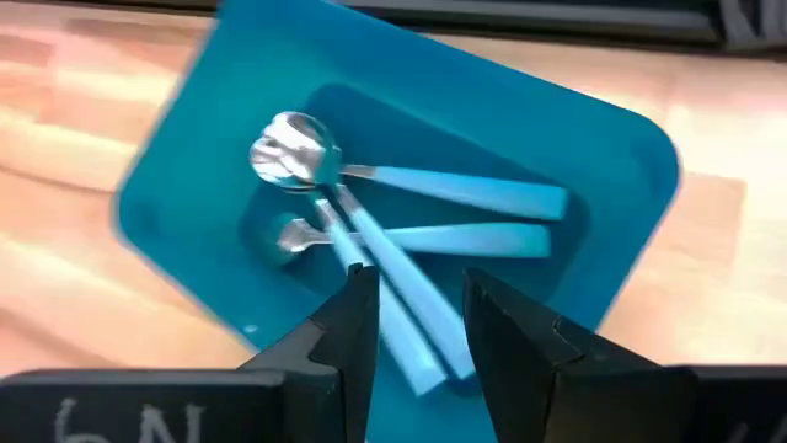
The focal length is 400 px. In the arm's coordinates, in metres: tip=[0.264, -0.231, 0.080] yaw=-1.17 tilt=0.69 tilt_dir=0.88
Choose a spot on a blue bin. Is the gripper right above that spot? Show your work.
Blue bin: pixel (615, 160)
Spot straight below the gripper: (476, 297)
Offset right in the image ≈ 0.056 m
Offset up in the image ≈ 0.045 m
Image right, in the arm's axes = (cos(yaw), sin(yaw)) = (cos(-1.17), sin(-1.17)) = (0.390, -0.921)
Image up, in the arm's axes = (-sin(yaw), cos(yaw)) = (0.921, 0.390)
Move = offset right × image right + offset up × image up = 0.056 × (0.390, -0.921) + 0.045 × (0.921, 0.390) = (0.063, -0.034) m
New position = tip + move = (0.264, -0.231) + (0.063, -0.034) = (0.327, -0.265) m
Length of the move = √(0.063² + (-0.034)²) = 0.072 m
Lined up (within 0.02 m)? 0.072 ≥ 0.02, so no
